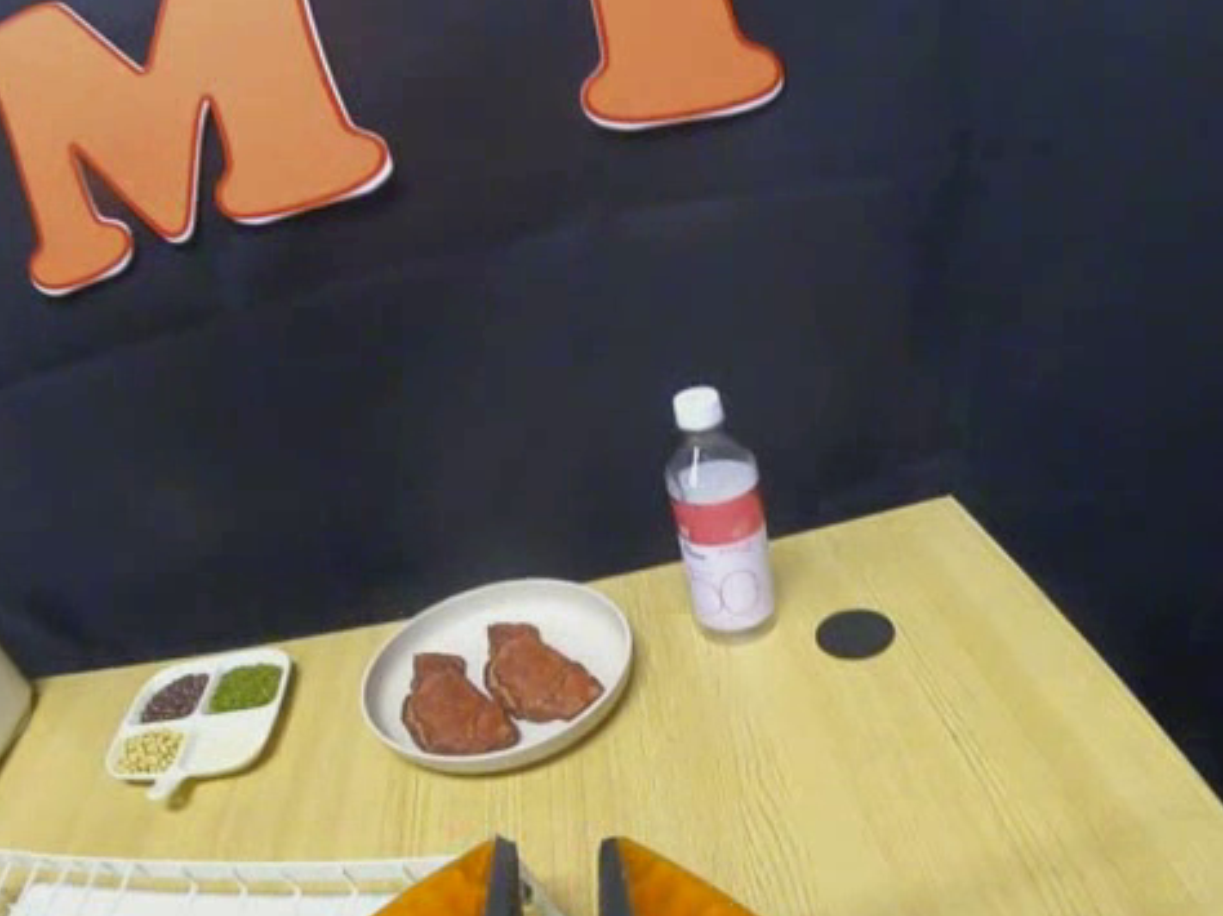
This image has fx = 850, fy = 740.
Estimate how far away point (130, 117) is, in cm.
55.4
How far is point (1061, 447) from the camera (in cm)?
61.0
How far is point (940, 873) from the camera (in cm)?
33.3
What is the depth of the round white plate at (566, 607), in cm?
58.5
